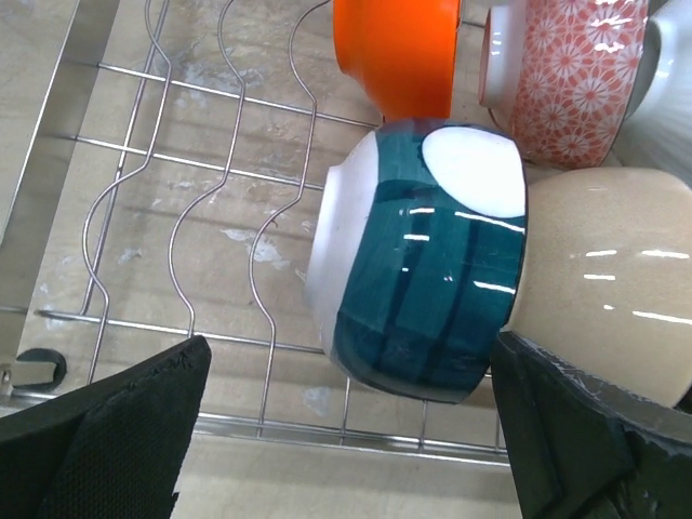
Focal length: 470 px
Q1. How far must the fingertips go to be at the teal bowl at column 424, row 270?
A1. About 1.3in

